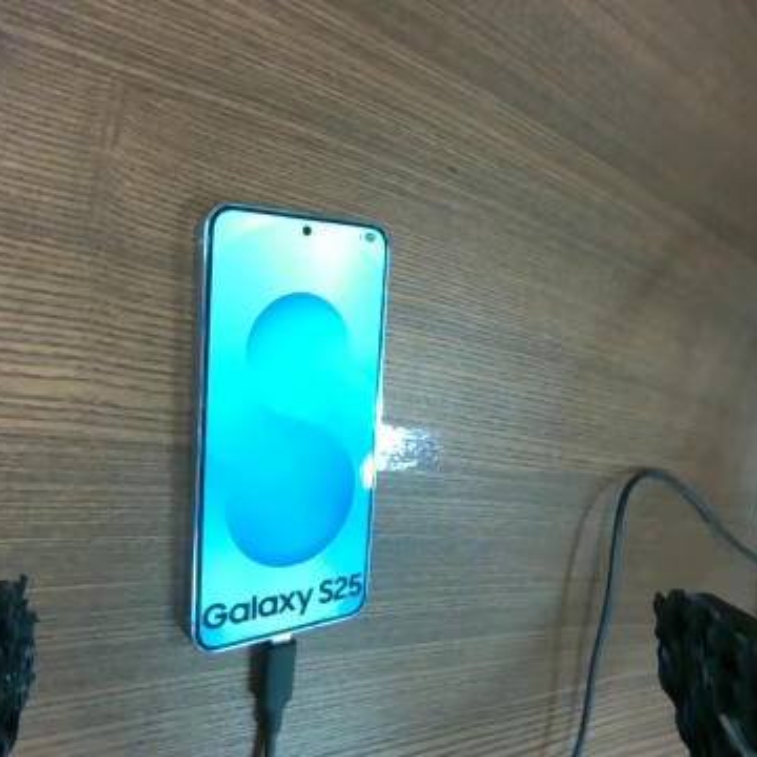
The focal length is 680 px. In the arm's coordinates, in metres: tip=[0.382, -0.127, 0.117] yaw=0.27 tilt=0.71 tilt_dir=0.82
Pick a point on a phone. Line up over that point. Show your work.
Phone: pixel (291, 263)
Going straight down, the gripper lands at: (94, 451)
Gap right in the picture ≈ 0.062 m
Gap up in the picture ≈ 0.058 m
Picture right, in the arm's axes = (cos(yaw), sin(yaw)) = (cos(0.27), sin(0.27)) = (0.964, 0.267)
Picture up, in the arm's axes = (-sin(yaw), cos(yaw)) = (-0.267, 0.964)
Move = gap right × picture right + gap up × picture up = 0.062 × (0.964, 0.267) + 0.058 × (-0.267, 0.964) = (0.044, 0.072) m
New position = tip + move = (0.382, -0.127) + (0.044, 0.072) = (0.426, -0.055) m
Length of the move = √(0.044² + 0.072²) = 0.084 m
Already lined up (within 0.02 m)? 0.084 ≥ 0.02, so no
